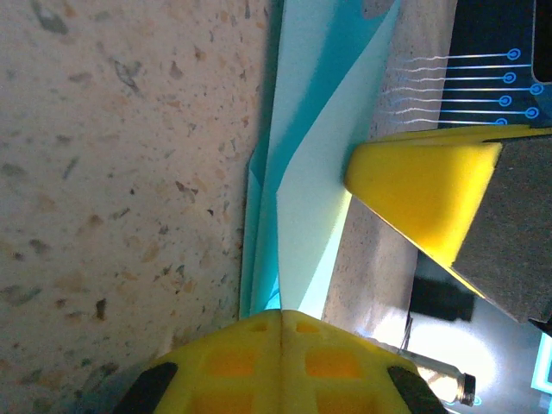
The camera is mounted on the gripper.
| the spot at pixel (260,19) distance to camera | 8.0 centimeters |
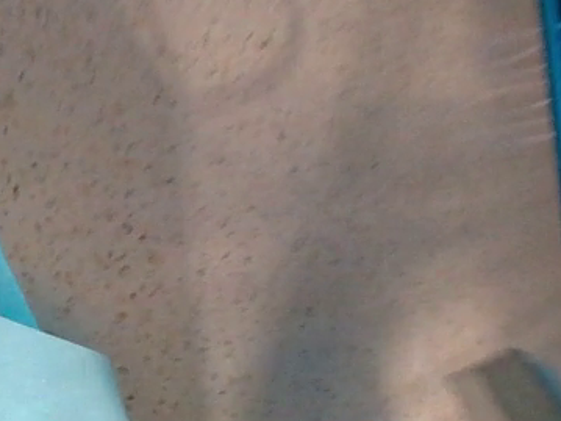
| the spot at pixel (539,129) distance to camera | 57.0 centimeters |
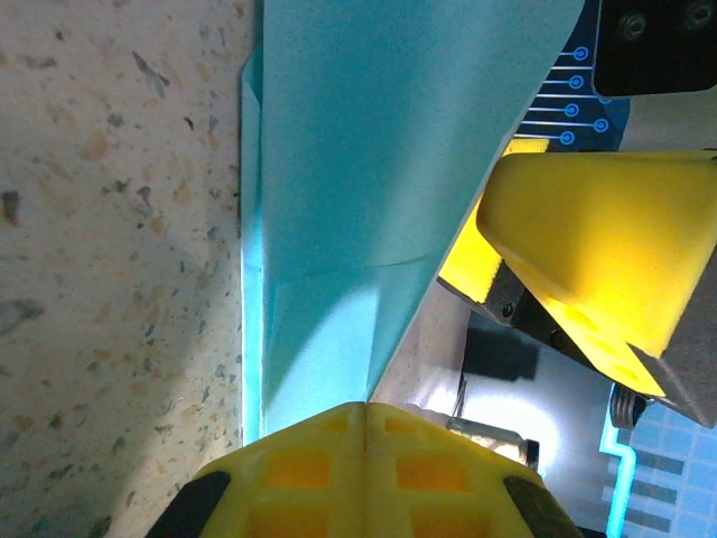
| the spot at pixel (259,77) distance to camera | 8.2 centimeters |
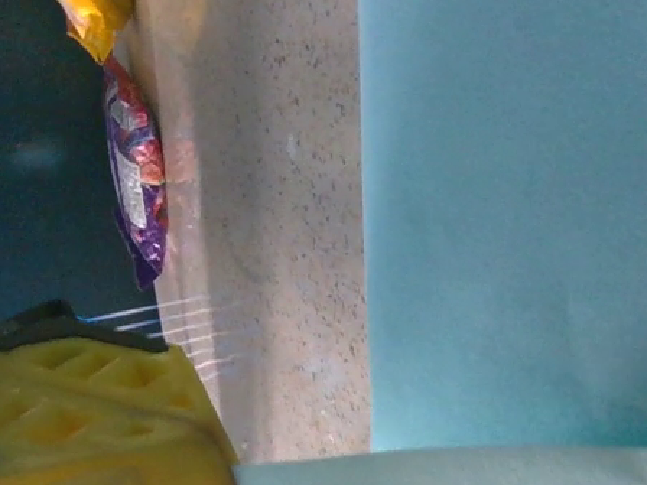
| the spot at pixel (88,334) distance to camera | 14.5 centimeters |
